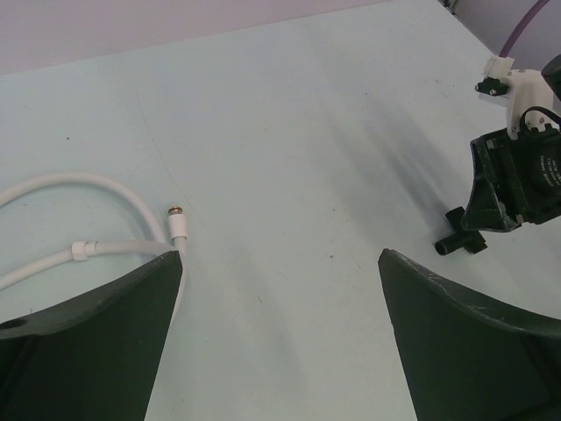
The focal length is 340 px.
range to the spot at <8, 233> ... 39.4 centimetres
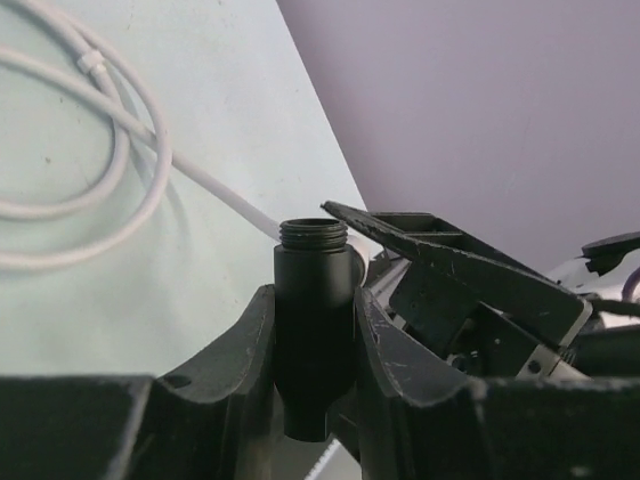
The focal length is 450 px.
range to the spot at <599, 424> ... 3.6 centimetres
